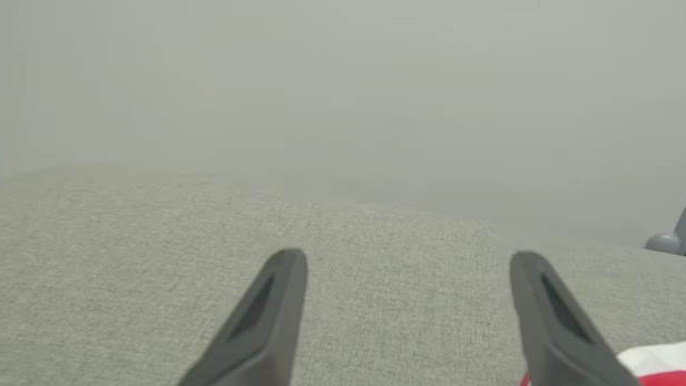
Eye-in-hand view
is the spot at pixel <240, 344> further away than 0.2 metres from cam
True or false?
false
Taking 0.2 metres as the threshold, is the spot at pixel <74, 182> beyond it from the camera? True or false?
true
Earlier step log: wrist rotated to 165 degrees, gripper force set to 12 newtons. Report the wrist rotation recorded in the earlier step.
165 degrees
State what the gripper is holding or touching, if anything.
The gripper isn't holding anything between its fingers.
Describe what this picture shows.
Two dark grey gripper fingers reach over a grey, fabric-like textured surface in front of a plain pale wall, with part of a red and white object at the lower right and a small grey rounded object at the right edge.
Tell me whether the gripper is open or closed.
The gripper is open.
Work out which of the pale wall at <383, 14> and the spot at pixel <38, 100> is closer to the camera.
the pale wall at <383, 14>
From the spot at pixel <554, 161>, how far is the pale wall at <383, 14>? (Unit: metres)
about 0.270 metres
